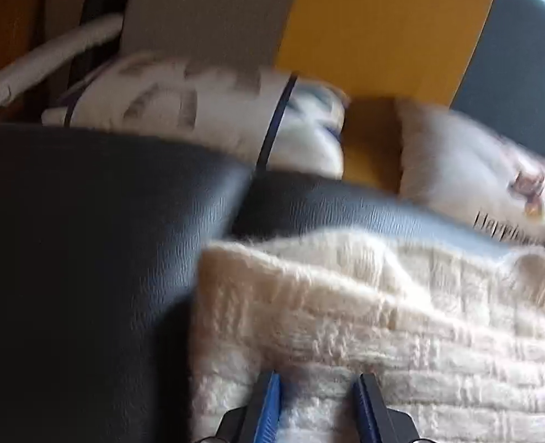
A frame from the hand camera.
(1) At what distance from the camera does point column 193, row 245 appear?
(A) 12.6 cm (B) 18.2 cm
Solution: B
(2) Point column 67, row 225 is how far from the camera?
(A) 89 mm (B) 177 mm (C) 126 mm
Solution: B
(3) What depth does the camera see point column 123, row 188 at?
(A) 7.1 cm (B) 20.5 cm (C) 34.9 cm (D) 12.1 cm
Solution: B
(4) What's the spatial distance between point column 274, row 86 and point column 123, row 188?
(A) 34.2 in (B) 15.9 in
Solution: B
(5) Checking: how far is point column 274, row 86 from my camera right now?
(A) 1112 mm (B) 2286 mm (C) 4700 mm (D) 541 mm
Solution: D
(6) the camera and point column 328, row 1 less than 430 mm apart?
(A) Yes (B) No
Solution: B
